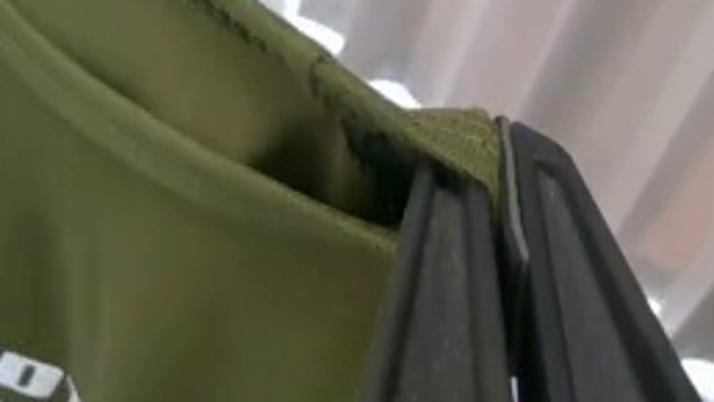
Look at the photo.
**Does the gap between the lens and pixel (493,76) exceed 86 cm?**
yes

**How much greater is the camera distance to pixel (524,51) than to pixel (709,115) (cm)?**
The gap is 22 cm.

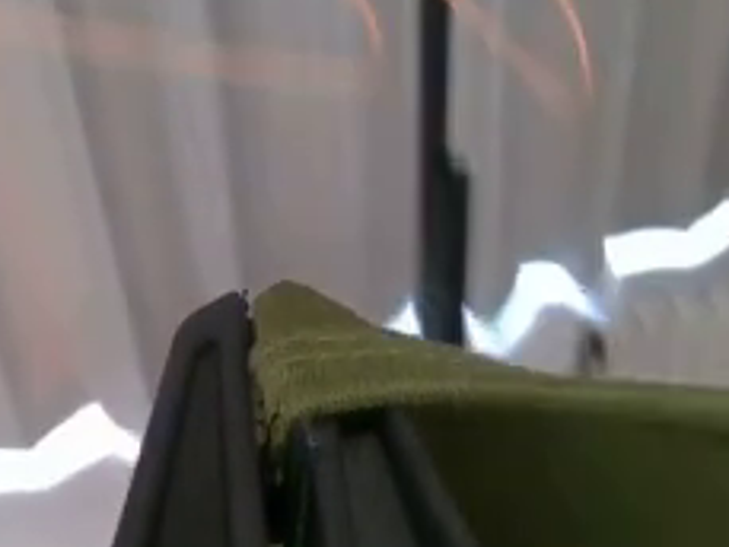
**Does the gap between the lens and pixel (686,125) exceed 400 cm?**
no

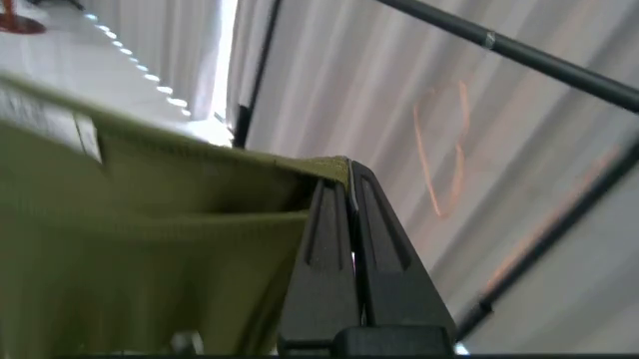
**Does the gap between the lens and pixel (471,259) exceed 50 cm?**
yes

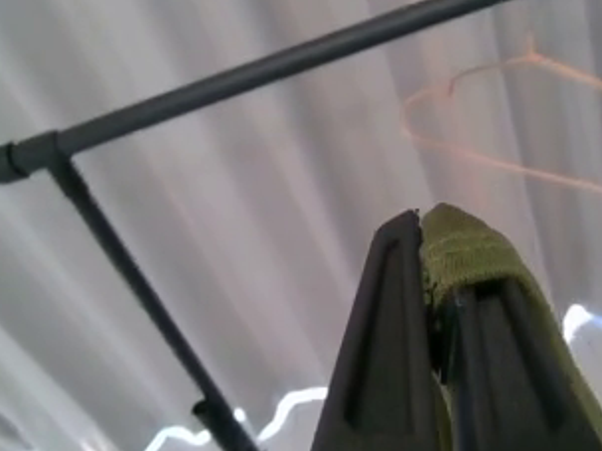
**Does the gap between the lens and pixel (241,404) exceed 90 cm?**
yes

